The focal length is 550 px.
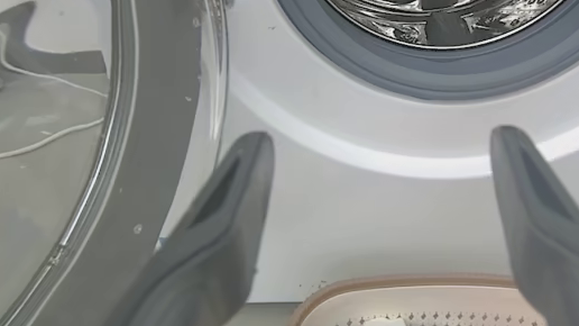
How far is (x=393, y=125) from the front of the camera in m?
0.522

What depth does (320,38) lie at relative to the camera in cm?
47.4

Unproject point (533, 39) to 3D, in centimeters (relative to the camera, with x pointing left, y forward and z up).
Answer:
(-22.1, 46.9, 11.2)

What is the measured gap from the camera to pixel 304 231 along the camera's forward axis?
601 mm

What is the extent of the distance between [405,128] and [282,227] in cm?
17.1

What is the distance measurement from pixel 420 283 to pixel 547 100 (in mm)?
220

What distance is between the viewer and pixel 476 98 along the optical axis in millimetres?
494

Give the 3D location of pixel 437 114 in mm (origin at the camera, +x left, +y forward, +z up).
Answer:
(-138, 510, 45)

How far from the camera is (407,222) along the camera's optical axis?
1.901 ft

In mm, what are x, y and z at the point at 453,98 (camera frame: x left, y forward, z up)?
(-151, 497, 59)

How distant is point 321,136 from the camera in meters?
0.534

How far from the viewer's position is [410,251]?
60.7 cm

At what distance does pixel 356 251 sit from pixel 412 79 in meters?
0.215

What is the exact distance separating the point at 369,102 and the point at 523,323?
28.1cm

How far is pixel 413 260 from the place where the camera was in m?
0.616

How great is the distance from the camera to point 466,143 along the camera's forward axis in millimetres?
524
